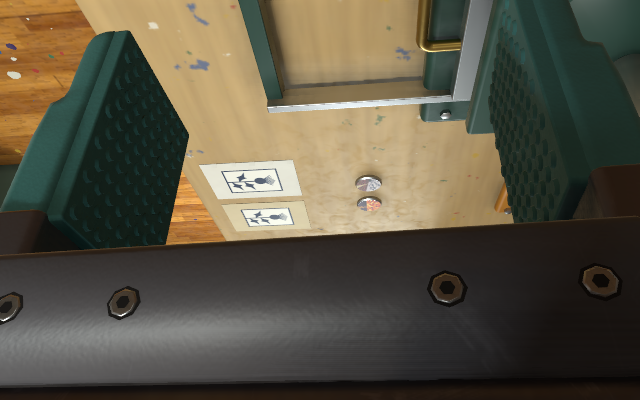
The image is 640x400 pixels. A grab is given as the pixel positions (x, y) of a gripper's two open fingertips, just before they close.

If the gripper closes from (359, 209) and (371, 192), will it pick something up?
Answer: Yes

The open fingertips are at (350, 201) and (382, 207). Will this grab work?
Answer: Yes

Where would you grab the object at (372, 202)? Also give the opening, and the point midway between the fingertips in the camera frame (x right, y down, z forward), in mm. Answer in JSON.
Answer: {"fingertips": [[358, 210], [380, 193]], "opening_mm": 70, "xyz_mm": [87, 4, 898]}

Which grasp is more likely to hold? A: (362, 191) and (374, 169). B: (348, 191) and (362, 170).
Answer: A

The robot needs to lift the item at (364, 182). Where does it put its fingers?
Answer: [[348, 182], [388, 180]]

